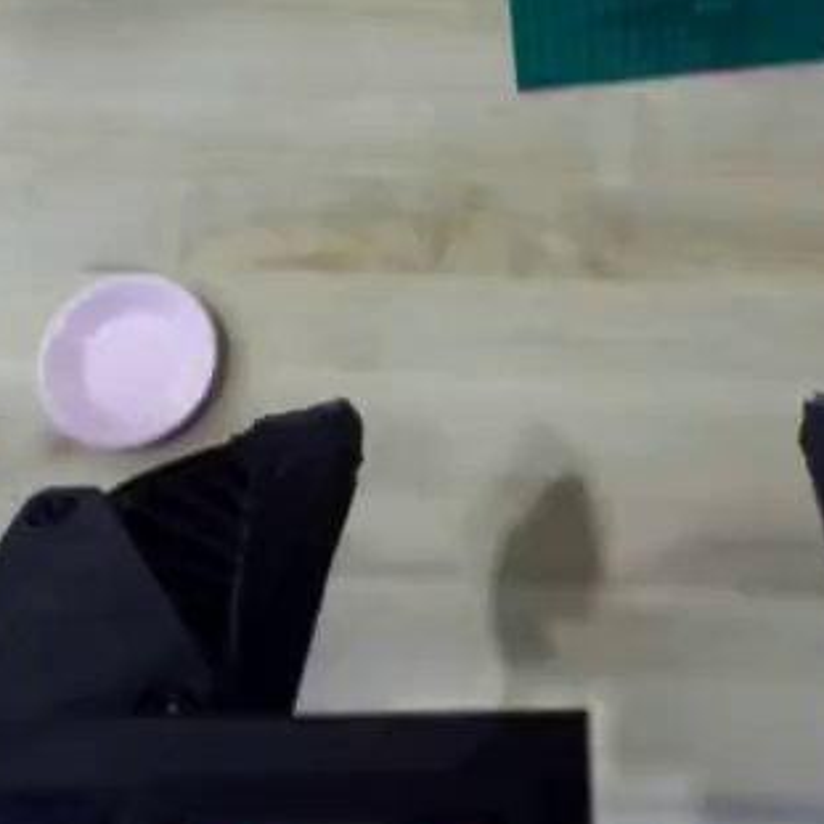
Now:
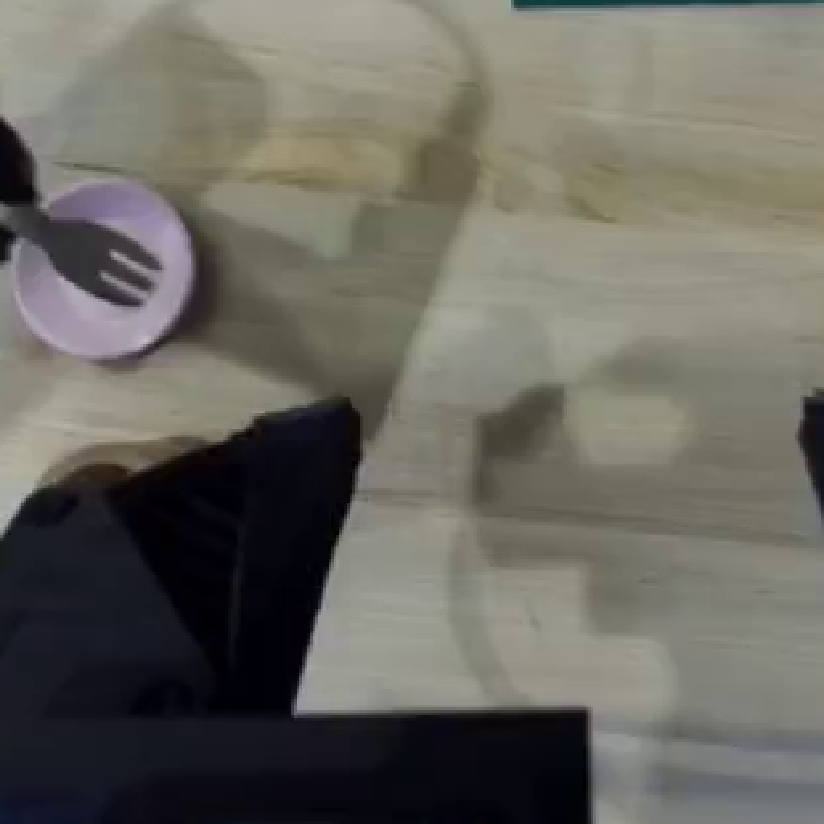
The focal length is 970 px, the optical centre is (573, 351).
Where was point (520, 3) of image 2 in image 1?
[524, 87]
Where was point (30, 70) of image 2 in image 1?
[62, 183]
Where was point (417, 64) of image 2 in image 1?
[428, 148]
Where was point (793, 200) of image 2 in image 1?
[808, 244]
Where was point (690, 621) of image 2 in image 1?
[746, 691]
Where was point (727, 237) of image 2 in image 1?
[745, 285]
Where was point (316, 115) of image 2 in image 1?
[333, 202]
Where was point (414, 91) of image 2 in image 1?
[426, 172]
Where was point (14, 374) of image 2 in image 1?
[35, 473]
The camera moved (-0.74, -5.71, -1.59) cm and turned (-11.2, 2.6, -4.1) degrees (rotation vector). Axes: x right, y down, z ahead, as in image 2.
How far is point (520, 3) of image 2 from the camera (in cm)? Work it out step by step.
In image 1: (524, 87)
Lens distortion: small
With the camera's turn undone = (524, 87) rotated by (11.2, -2.6, 4.1) degrees = (502, -137)
Parallax in y = -137 - 3 = -140 px
Pixels from centre = -137 - 351 = -488 px
Depth = (focal length · move down - pixels from centre · move ahead) / parallax = (970 · (-5.71) - (-488) · (-1.59)) / (-140) = (-5538.7 - 775.92) / (-140) = -6314.62 / (-140) = 45.1 cm
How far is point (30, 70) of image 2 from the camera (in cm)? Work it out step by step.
In image 1: (62, 183)
Lens distortion: small
With the camera's turn undone = (62, 183) rotated by (11.2, -2.6, 4.1) degrees = (-7, -71)
Parallax in y = -71 - 70 = -141 px
Pixels from centre = -71 - 351 = -422 px
Depth = (focal length · move down - pixels from centre · move ahead) / parallax = (970 · (-5.71) - (-422) · (-1.59)) / (-141) = (-5538.7 - 670.98) / (-141) = -6209.68 / (-141) = 44.0 cm
